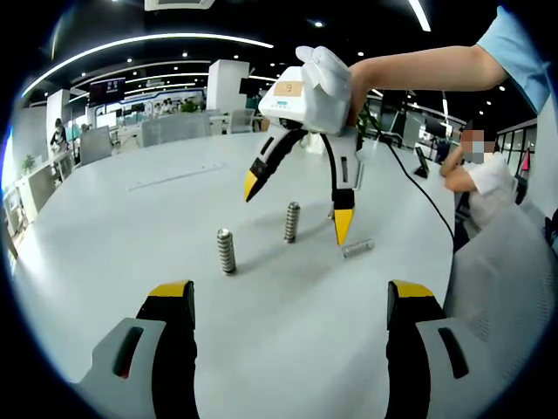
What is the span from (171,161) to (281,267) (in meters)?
0.553

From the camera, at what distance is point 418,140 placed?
4.189 meters

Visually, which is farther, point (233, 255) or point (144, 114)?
point (144, 114)

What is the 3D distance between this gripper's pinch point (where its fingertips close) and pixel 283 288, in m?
0.075

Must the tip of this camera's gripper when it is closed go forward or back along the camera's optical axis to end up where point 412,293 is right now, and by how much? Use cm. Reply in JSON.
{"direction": "back", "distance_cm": 3.8}

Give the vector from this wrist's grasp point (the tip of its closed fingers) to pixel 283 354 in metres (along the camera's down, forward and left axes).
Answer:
(0.068, 0.002, 0.006)

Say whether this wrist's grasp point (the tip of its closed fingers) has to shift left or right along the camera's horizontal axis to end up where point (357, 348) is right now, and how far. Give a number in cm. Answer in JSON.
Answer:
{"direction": "right", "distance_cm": 6.1}

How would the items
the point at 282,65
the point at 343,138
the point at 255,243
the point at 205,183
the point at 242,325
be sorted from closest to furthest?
1. the point at 242,325
2. the point at 343,138
3. the point at 255,243
4. the point at 205,183
5. the point at 282,65

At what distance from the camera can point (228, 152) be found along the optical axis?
2.152 ft

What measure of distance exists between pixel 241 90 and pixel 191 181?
3724mm

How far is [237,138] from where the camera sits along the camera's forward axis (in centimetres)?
95.0

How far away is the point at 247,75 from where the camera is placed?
4273 millimetres

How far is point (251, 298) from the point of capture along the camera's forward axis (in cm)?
16.9

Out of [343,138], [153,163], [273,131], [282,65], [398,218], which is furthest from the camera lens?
[282,65]

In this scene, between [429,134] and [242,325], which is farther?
[429,134]

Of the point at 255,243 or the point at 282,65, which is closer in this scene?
the point at 255,243

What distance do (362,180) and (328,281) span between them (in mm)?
396

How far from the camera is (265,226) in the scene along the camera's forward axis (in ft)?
0.916

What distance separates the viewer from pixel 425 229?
30.2 cm

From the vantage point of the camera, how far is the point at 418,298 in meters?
0.072

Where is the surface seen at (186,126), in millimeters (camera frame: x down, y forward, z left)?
(-462, 912, 597)

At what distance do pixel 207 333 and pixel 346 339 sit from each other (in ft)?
0.415

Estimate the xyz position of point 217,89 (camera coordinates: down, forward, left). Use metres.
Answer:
(-3.024, 3.966, 1.829)

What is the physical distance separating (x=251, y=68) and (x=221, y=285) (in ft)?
20.793

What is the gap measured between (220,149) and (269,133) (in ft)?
1.817

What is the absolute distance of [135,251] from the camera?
0.619 feet

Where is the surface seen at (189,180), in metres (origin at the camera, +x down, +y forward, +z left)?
(-0.059, 0.408, 0.239)
